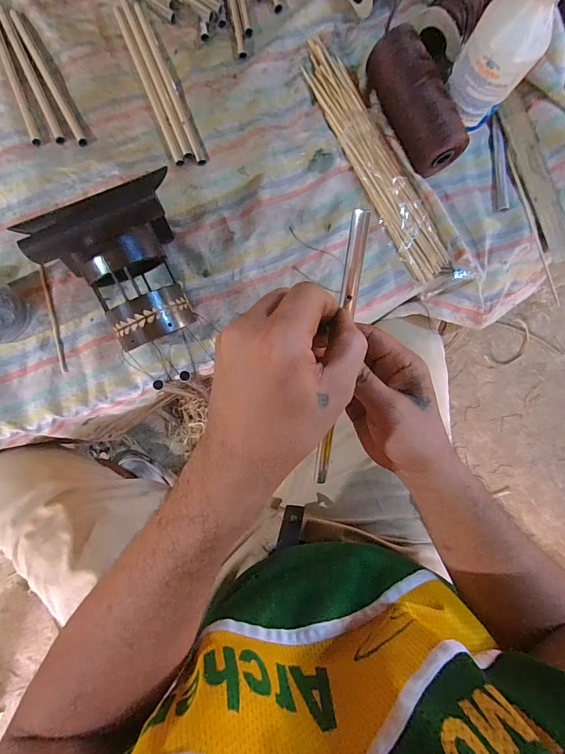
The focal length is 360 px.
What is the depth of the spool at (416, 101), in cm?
43.7
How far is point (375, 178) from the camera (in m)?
0.443
